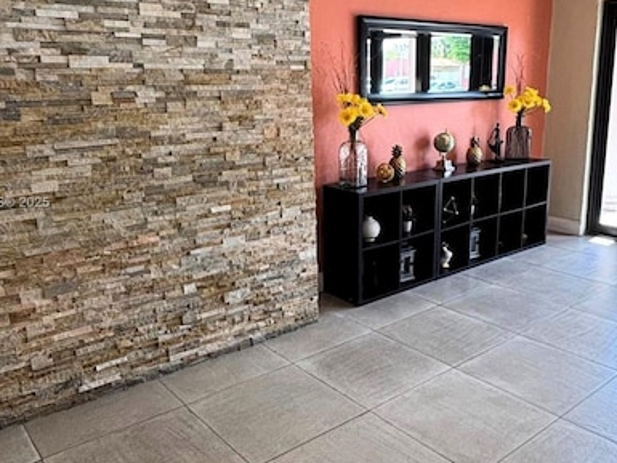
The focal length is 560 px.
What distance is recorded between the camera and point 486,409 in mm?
2475

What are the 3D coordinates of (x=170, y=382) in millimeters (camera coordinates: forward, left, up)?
(2880, 667, -734)

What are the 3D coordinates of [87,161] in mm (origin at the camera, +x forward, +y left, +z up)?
(2532, 953, 310)

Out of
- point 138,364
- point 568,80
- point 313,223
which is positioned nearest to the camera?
point 138,364

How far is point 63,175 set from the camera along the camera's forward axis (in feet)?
8.20

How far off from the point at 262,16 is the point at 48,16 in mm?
1012

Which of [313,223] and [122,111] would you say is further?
[313,223]

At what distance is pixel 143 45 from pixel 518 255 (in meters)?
3.29

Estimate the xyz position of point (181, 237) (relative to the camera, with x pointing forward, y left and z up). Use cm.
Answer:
(287, 62, -3)

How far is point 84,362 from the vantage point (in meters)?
2.71

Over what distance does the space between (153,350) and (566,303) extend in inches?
98.3

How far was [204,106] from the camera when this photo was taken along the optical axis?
9.20 ft

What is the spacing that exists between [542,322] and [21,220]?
2.76 m

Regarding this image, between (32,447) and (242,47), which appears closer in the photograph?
(32,447)

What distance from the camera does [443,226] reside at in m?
4.00

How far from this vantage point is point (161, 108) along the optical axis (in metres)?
2.67

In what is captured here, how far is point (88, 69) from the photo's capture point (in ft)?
8.08

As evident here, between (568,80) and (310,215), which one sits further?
(568,80)

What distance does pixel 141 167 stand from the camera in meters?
2.68

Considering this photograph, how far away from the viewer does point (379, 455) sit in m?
2.23

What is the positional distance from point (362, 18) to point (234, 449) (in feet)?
8.69

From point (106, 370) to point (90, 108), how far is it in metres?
1.22

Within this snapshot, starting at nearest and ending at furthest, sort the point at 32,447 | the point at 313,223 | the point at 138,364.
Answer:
1. the point at 32,447
2. the point at 138,364
3. the point at 313,223
